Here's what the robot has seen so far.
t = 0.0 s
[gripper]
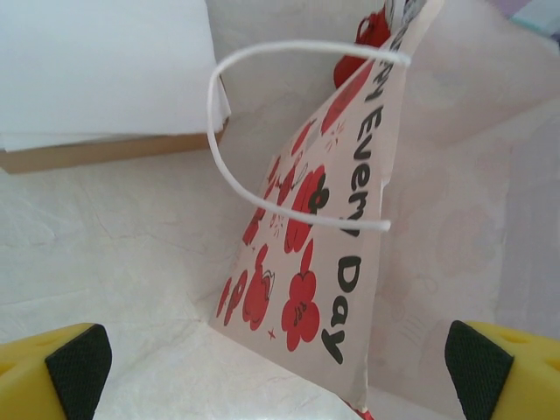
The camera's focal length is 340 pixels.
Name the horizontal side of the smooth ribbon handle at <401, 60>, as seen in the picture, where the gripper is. Left
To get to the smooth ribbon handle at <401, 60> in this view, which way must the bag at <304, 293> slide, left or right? Right
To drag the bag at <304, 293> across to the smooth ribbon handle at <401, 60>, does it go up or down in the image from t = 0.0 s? Up
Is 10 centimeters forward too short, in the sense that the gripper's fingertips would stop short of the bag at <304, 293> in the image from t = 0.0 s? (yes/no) No
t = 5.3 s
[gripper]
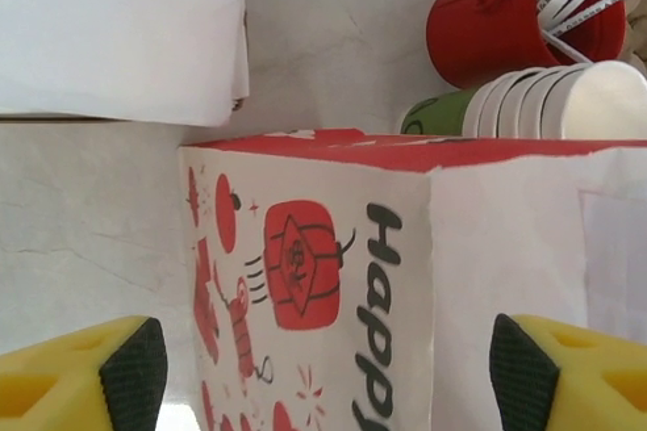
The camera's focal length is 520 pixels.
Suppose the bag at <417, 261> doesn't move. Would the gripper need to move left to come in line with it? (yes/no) No
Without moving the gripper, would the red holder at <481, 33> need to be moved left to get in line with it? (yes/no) Yes
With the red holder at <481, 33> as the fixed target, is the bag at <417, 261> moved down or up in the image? Up
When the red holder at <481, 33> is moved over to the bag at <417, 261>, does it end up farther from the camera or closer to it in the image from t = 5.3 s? Closer
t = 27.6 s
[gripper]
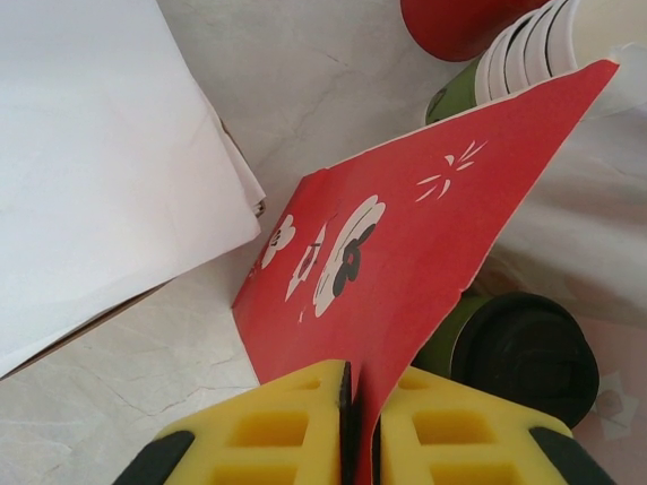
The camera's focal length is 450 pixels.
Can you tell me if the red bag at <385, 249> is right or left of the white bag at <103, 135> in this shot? Right
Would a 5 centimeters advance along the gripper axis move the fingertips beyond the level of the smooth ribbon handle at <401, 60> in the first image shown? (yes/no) No
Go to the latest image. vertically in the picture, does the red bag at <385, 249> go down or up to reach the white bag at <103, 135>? Up
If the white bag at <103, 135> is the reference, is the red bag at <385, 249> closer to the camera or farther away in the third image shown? Closer
